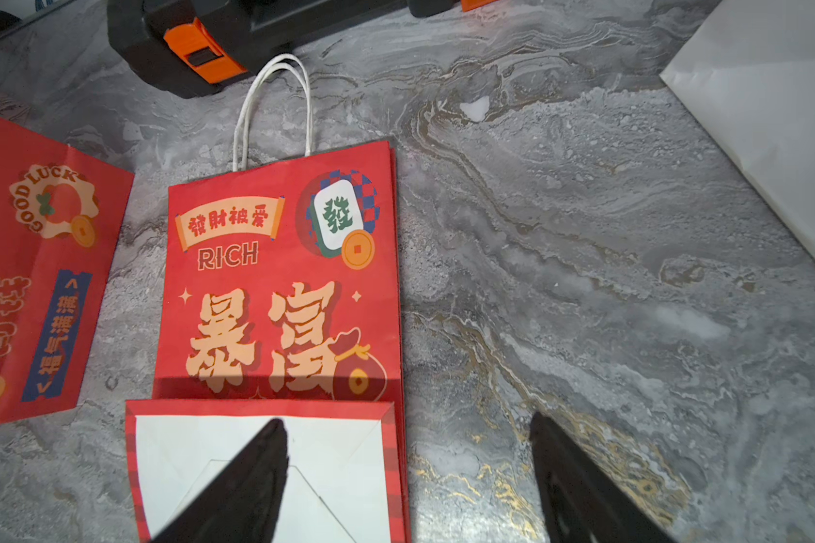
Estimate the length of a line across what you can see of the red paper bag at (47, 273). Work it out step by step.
True span ≈ 21.2 cm
Opposite edges: (47, 139), (47, 412)
Span in pixels = 412 - 139 = 273 px
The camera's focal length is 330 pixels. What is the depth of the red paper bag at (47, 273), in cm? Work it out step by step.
Distance from the camera = focal length * true span / span in pixels = 330 * 21.2 / 273 = 25.6 cm
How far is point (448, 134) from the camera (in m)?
0.242
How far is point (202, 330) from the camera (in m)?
0.262
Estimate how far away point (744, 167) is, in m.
0.180
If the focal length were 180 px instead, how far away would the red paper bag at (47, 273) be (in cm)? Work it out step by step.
Distance from the camera = focal length * true span / span in pixels = 180 * 21.2 / 273 = 14.0 cm
